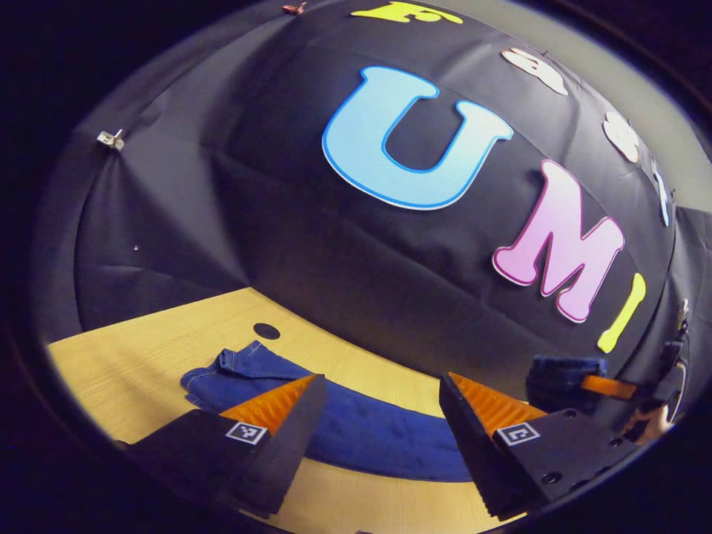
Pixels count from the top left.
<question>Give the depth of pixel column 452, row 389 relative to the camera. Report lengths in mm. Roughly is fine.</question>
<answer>110</answer>
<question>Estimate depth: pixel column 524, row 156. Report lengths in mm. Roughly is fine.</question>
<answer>330</answer>
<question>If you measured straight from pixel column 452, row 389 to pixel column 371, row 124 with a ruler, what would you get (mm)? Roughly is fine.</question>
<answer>444</answer>
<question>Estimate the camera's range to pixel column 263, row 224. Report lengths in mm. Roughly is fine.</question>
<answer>461</answer>
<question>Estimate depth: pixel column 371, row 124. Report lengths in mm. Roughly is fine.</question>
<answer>355</answer>
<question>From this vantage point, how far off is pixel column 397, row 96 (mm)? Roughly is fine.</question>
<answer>333</answer>
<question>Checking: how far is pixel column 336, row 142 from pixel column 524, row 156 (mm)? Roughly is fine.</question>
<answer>365</answer>
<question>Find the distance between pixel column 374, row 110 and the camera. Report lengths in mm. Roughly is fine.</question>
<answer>347</answer>
